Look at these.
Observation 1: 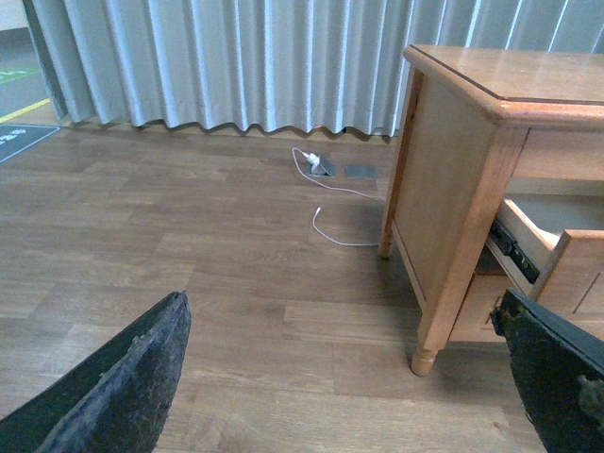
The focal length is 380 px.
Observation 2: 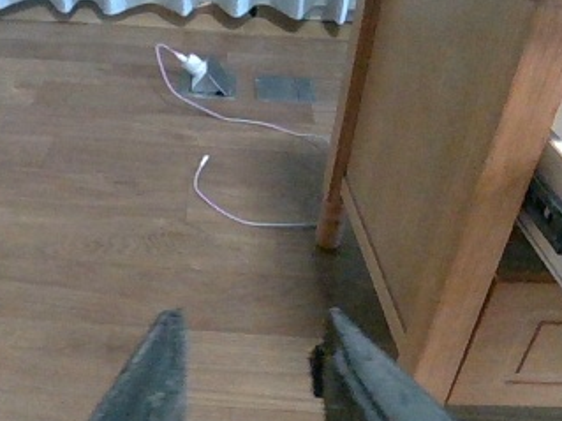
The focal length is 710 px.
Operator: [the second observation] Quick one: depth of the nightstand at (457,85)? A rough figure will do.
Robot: 2 feet.
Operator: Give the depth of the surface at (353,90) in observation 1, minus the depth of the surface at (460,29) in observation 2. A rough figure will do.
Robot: 4 feet.
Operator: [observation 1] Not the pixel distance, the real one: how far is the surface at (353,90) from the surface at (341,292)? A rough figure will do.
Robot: 4 feet.
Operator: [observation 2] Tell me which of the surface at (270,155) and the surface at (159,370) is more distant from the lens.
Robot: The surface at (270,155).
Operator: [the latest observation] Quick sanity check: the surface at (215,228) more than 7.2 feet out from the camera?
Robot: Nope.
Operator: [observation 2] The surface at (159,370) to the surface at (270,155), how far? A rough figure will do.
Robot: 4 feet.
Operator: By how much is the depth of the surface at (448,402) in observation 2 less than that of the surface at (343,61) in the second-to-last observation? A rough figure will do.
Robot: 3 feet.
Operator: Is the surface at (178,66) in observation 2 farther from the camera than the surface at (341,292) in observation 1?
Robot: Yep.
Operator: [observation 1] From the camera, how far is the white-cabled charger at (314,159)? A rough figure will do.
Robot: 5 feet.
